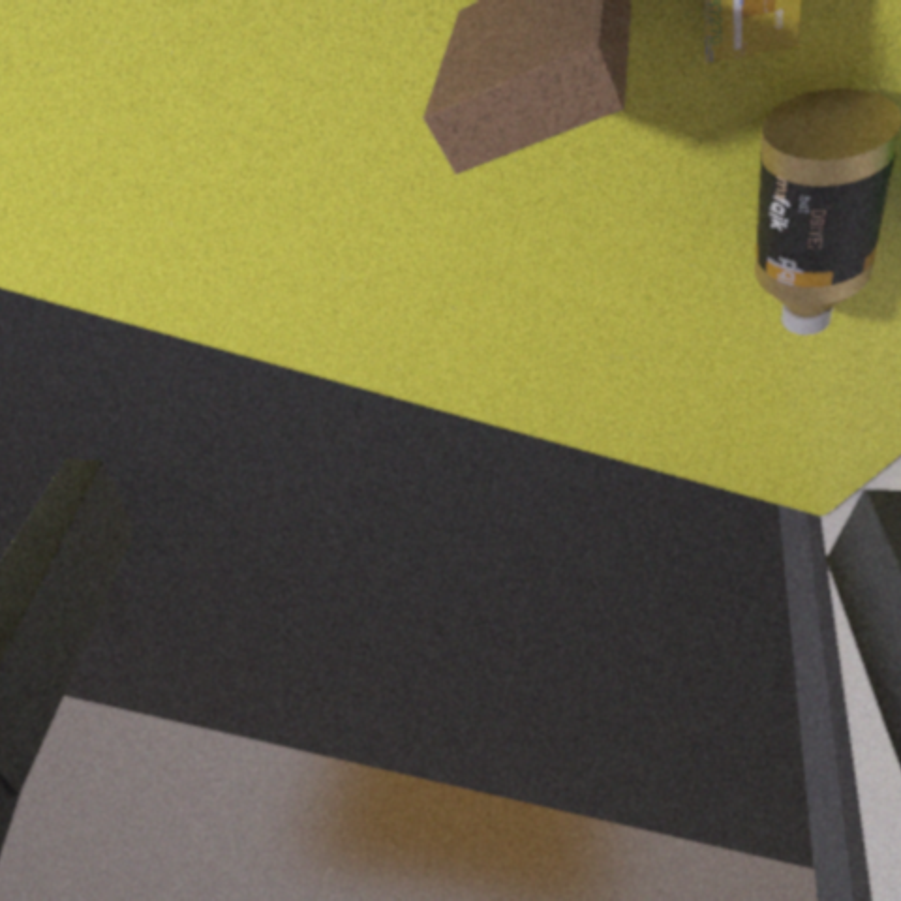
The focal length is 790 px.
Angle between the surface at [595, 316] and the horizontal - 0 deg
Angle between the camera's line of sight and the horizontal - 36 deg
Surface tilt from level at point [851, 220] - 20 deg
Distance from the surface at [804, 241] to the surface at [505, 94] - 19.9 centimetres
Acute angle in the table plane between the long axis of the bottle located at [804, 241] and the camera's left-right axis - 75 deg
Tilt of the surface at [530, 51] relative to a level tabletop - 90 deg
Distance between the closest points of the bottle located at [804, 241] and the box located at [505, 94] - 9.4 centimetres
